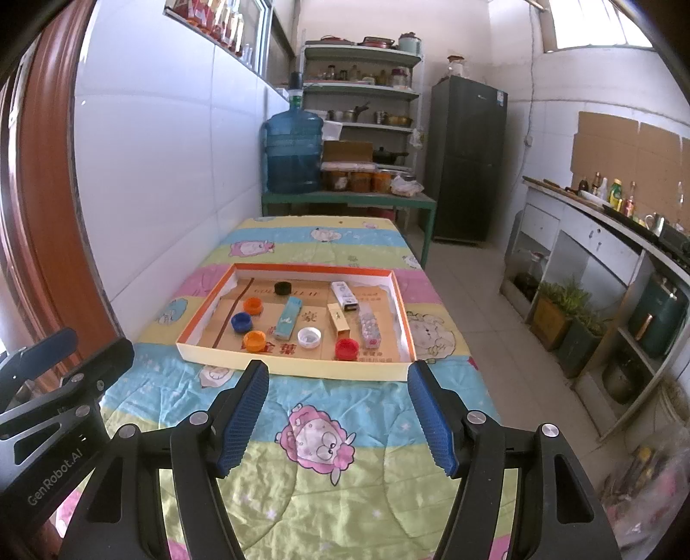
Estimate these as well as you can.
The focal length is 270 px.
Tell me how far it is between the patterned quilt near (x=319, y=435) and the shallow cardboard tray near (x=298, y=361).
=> 8.6 centimeters
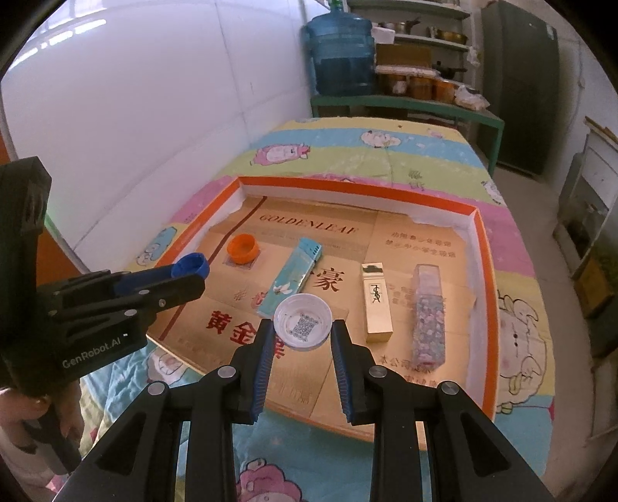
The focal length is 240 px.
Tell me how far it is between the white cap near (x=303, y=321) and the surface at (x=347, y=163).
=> 30.5 centimeters
